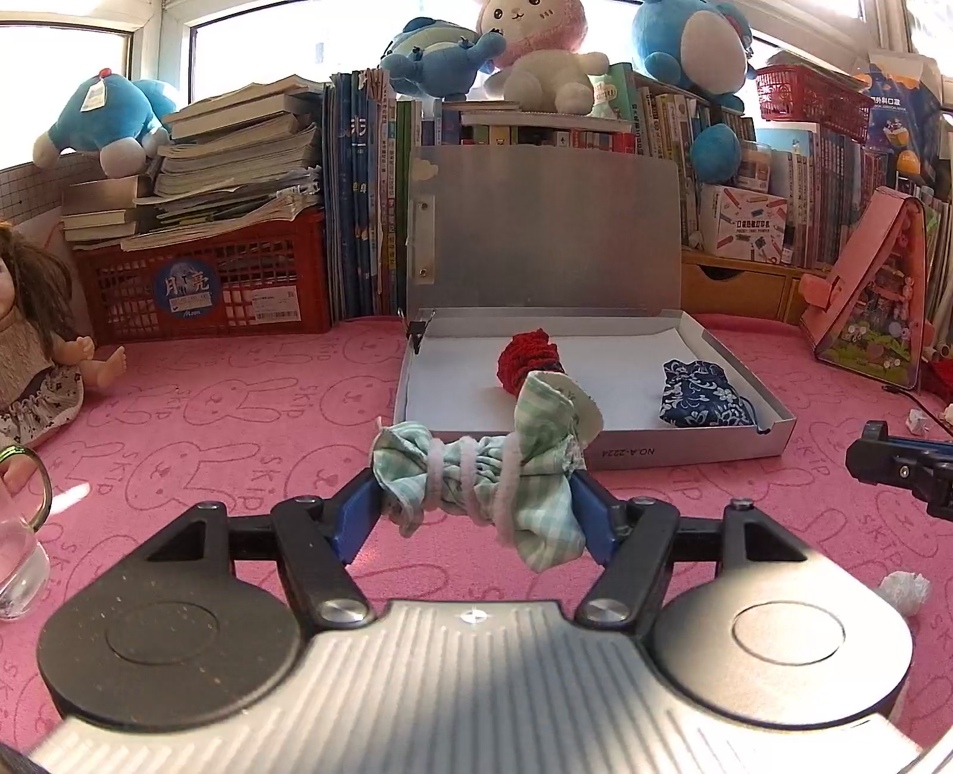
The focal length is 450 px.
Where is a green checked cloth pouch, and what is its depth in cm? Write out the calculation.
Position in the image: (485, 471)
Edges: (371, 461), (572, 474)
Apparent size = sqrt((572 - 371)^2 + (474 - 461)^2) = 201 px
Real size: about 6.5 cm
Distance from the camera = focal length * real size / apparent size = 450 * 6.5 / 201 = 14.6 cm
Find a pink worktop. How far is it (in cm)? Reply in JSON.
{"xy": [238, 417], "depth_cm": 33.1}
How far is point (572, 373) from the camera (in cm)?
39.7
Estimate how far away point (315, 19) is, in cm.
51.7
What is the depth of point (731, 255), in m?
0.511
